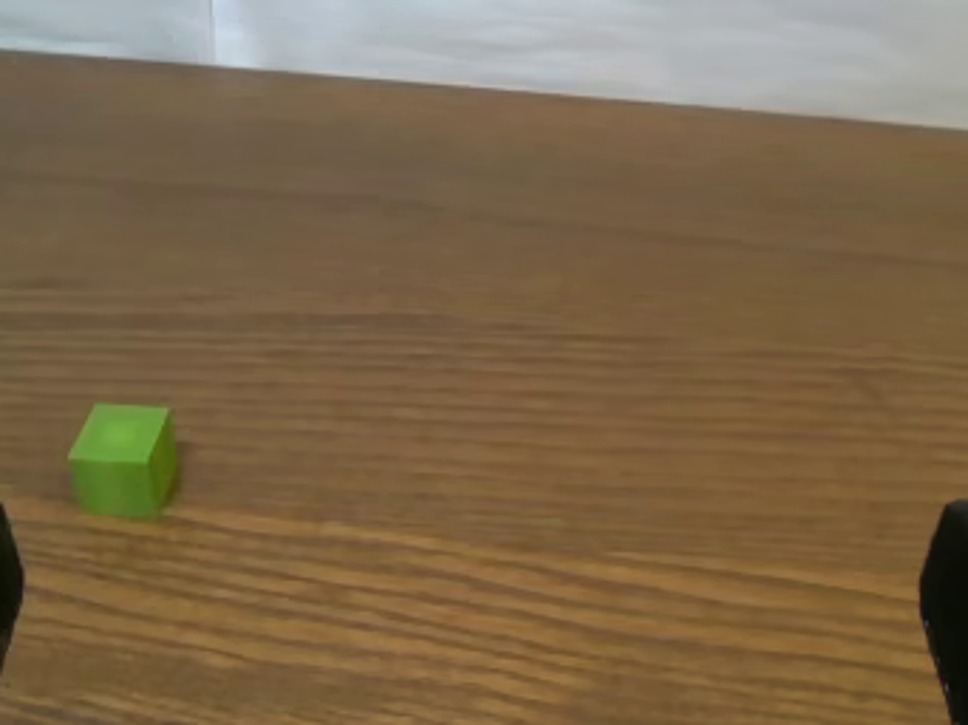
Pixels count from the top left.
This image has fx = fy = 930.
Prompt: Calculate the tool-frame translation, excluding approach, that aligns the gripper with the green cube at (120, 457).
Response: left: 117 mm and down: 126 mm

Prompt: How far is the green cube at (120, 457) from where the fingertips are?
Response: 237 mm

